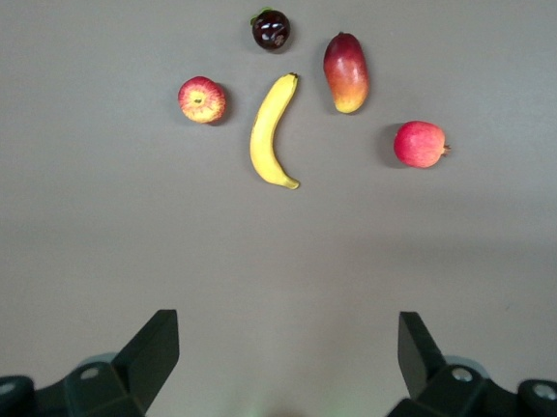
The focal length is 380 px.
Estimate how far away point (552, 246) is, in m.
0.65
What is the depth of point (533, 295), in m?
0.66
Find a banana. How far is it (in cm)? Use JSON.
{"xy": [266, 165], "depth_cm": 62.3}
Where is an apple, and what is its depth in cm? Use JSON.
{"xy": [202, 100], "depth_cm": 58.5}
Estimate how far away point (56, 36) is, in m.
0.64
